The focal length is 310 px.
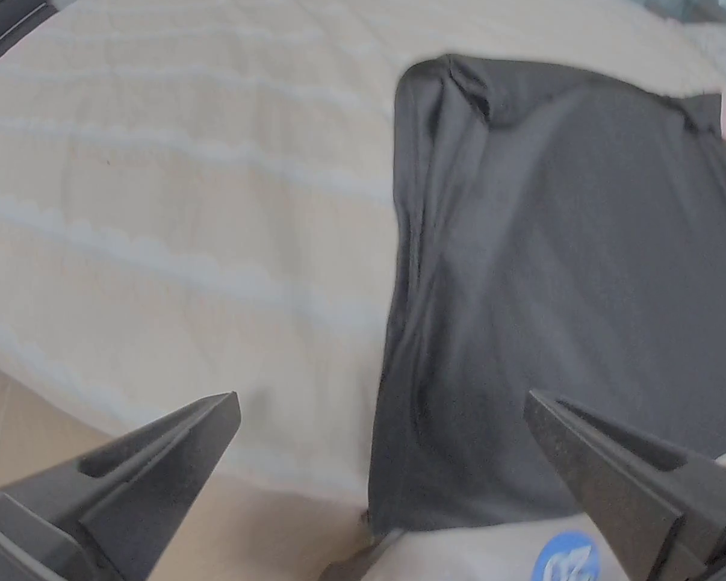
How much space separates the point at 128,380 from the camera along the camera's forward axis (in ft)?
0.414

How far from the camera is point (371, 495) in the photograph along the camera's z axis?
12.6cm

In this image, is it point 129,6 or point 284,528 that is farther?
point 129,6

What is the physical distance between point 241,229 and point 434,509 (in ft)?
0.542

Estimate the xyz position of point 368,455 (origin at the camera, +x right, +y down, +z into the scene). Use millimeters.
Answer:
(2, 72, 130)

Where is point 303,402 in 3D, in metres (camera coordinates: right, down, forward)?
(-0.026, 0.049, 0.133)

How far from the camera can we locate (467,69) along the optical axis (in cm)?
21.4

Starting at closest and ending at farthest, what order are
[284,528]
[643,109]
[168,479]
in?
[168,479]
[284,528]
[643,109]

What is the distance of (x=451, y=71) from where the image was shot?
0.212 metres

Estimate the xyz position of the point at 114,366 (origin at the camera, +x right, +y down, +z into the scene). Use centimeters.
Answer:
(-11.8, 4.0, 12.7)

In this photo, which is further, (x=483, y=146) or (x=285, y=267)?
(x=483, y=146)

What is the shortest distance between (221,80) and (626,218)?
32.1 centimetres

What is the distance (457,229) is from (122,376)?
0.610 feet

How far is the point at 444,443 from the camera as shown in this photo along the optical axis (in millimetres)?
135

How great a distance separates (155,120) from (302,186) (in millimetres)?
127

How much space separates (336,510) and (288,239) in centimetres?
13.0

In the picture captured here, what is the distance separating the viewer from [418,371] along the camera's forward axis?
14.2 centimetres

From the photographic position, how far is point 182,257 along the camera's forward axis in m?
0.147

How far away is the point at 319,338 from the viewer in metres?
0.142

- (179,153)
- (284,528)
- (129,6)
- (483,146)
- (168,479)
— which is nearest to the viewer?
(168,479)

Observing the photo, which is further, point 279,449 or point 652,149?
point 652,149

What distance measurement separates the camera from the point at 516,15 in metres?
0.307

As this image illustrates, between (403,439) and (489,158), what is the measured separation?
174 mm
